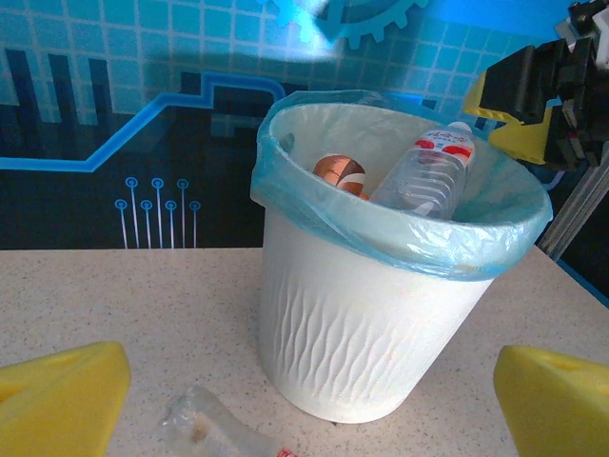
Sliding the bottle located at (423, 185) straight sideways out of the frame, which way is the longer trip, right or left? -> left
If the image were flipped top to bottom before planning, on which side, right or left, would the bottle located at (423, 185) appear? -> right
